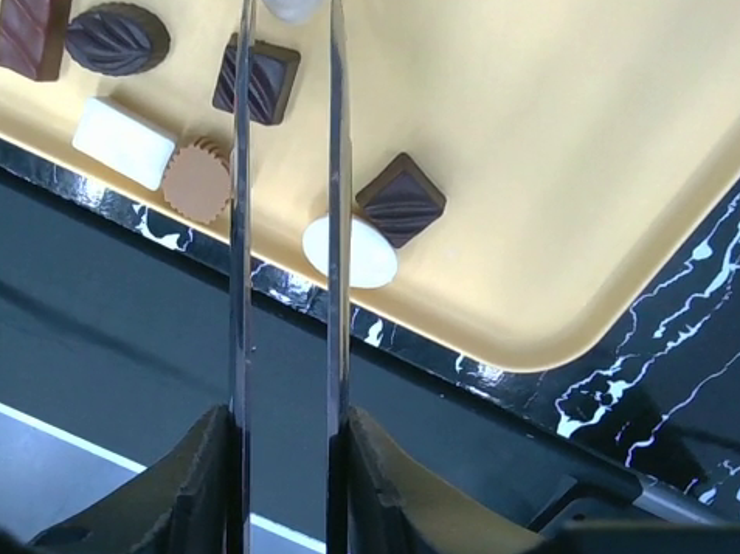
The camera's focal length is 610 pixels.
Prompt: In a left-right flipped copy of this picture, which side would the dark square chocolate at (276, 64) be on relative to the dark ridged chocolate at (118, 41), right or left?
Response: Left.

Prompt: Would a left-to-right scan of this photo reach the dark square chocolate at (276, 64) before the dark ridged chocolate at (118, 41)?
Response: No.

